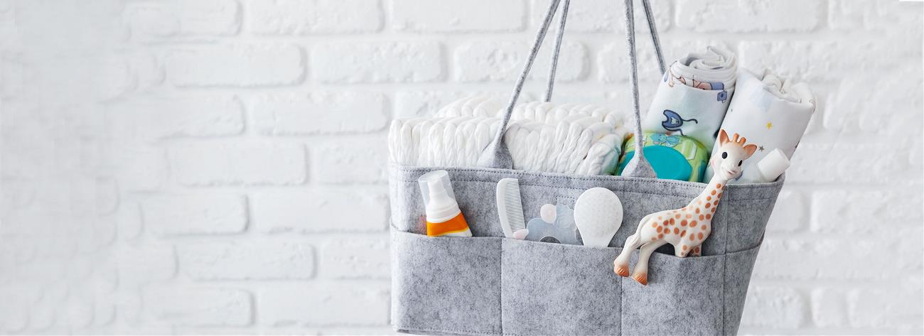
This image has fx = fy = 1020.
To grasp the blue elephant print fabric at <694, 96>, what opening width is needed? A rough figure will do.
About 8 centimetres

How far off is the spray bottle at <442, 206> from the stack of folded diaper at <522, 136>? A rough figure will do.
About 11 centimetres

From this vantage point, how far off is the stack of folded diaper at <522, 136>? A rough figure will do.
About 106 centimetres

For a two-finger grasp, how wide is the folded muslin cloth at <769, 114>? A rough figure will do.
About 9 centimetres

